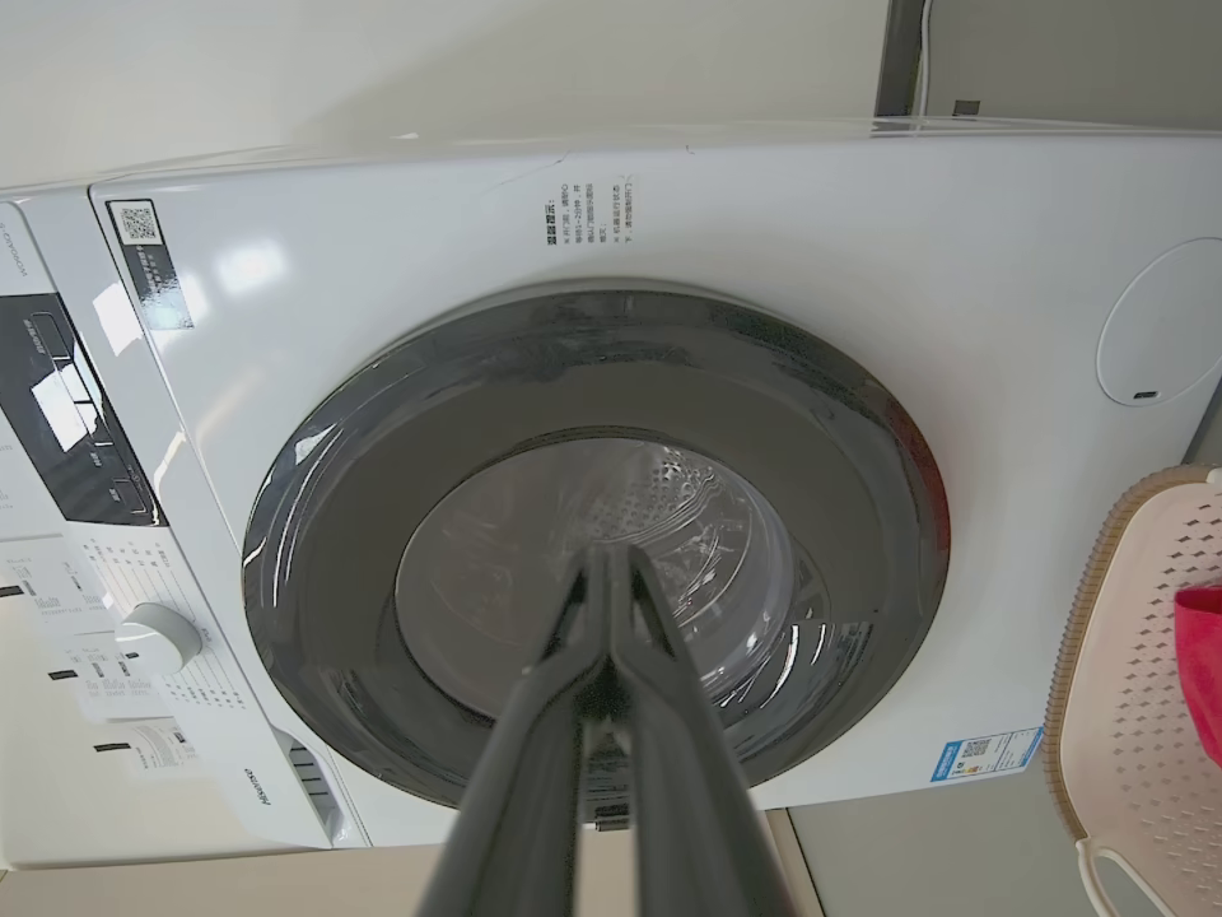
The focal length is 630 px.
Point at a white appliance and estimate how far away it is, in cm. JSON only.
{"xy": [872, 333], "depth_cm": 41.2}
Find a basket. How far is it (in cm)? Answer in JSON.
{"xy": [1155, 817], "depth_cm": 44.5}
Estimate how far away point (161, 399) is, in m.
0.413
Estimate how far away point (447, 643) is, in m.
0.523
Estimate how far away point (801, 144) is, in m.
0.360
